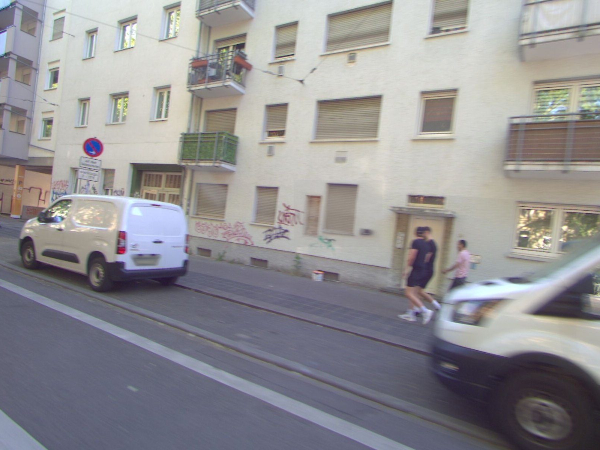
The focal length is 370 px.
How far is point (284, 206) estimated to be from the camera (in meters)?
12.2

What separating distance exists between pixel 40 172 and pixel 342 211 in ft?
79.8

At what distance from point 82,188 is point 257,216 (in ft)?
35.4

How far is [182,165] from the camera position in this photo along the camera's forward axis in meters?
13.8

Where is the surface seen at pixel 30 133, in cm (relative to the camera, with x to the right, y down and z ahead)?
(-1598, -523, 2184)

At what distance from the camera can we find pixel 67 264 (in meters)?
7.41

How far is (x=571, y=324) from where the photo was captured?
3.02 m

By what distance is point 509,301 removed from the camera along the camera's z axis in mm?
3248

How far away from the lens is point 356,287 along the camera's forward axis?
34.7ft

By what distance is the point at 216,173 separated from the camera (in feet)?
45.7

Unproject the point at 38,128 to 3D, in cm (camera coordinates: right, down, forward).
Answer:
(-1522, -537, 2142)

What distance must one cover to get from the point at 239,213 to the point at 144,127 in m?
6.55

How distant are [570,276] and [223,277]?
817 centimetres

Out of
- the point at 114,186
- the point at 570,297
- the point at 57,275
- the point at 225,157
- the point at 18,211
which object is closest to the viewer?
the point at 570,297

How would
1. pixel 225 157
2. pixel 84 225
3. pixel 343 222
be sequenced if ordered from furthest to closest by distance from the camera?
pixel 225 157
pixel 343 222
pixel 84 225

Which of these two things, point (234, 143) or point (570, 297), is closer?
point (570, 297)

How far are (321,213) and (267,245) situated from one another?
218cm

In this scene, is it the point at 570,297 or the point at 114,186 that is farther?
the point at 114,186

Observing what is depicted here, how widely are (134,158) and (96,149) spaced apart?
199 inches

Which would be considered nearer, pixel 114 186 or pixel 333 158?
pixel 333 158

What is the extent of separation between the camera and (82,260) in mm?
7117

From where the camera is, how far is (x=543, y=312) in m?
3.10

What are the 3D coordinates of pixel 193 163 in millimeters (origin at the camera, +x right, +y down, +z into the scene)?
(-3903, -2162, 13503)
